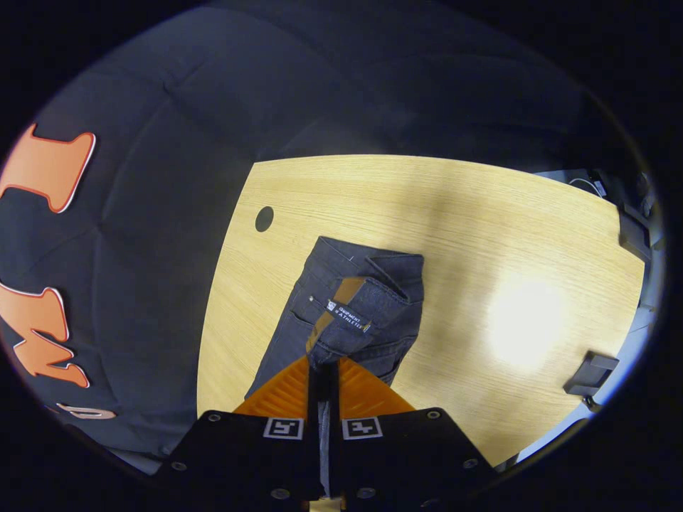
camera-to-point [241, 279] distance: 40.2 centimetres
depth at point [174, 225]: 36.2 centimetres
more remote of point [335, 161] and point [215, 202]: Point [215, 202]
point-to-point distance point [241, 279]–point [215, 202]: 20.4 centimetres
viewer distance to point [171, 272]: 38.1 centimetres
distance camera to point [499, 170]: 19.9 centimetres
measured depth of point [223, 161]: 40.6 centimetres
